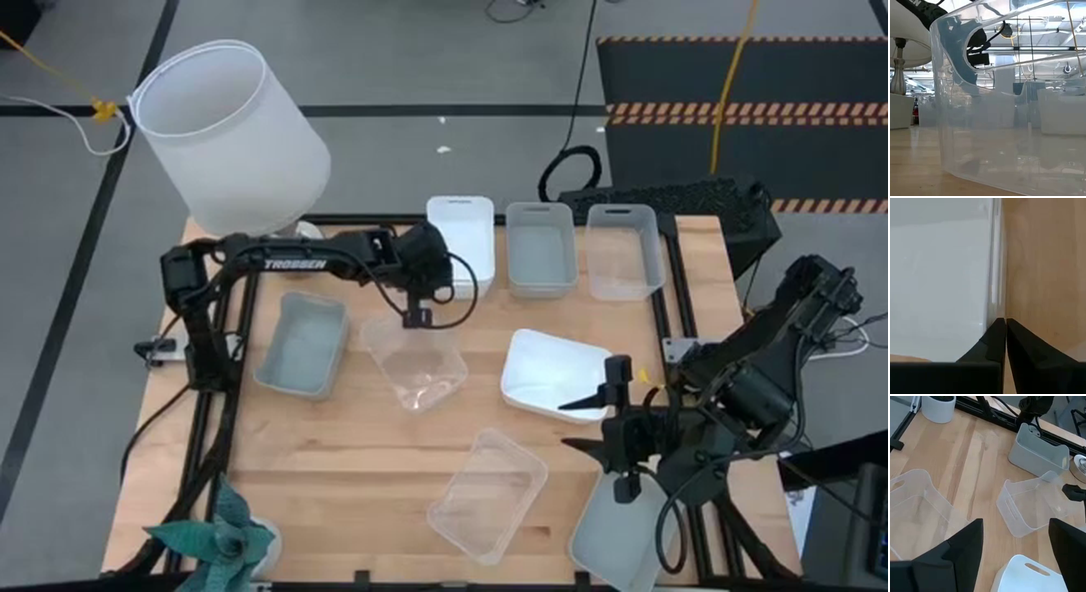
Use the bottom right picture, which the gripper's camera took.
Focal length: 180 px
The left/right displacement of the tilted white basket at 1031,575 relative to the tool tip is 0.057 m right.
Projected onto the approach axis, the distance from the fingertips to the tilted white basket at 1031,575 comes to 0.192 m.
